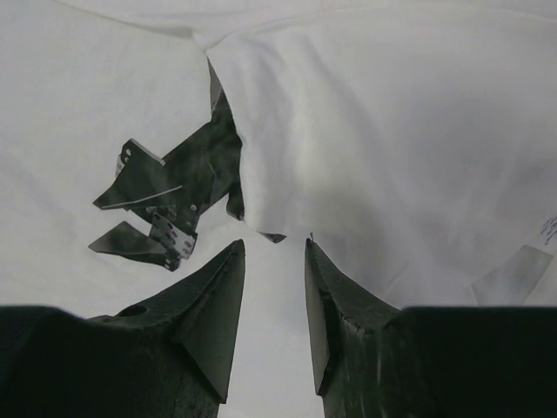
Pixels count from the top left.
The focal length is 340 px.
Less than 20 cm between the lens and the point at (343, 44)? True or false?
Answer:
true
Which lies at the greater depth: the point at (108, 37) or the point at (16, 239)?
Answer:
the point at (16, 239)
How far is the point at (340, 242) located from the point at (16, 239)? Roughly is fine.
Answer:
around 20 cm
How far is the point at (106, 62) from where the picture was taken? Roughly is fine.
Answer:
around 17 cm
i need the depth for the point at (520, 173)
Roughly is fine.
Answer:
around 17 cm
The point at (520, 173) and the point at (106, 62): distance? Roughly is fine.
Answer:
around 22 cm
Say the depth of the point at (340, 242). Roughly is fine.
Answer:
around 19 cm
